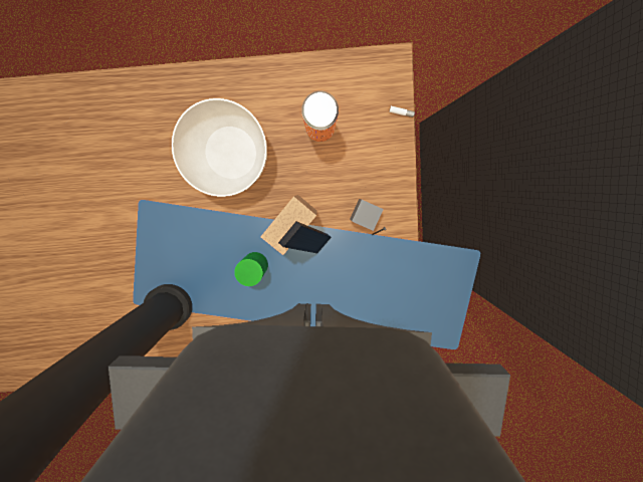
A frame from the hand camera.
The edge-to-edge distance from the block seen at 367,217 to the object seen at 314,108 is 0.122 m.
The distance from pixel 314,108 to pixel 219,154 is 0.223 m.
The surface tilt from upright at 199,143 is 37°.
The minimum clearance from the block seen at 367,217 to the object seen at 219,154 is 0.175 m.
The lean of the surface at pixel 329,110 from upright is 90°.
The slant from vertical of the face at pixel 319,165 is 90°.
